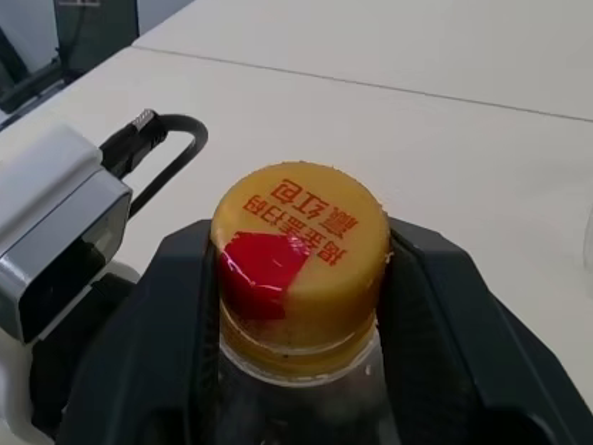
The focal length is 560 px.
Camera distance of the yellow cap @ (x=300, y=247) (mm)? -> 84 mm.
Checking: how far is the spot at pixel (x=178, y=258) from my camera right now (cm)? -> 8.0 cm.
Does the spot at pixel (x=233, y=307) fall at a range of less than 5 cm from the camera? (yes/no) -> No.
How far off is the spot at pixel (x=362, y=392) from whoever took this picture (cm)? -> 10.9 cm.
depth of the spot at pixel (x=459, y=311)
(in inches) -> 2.8 in.
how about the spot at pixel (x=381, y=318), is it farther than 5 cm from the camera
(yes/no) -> Yes.
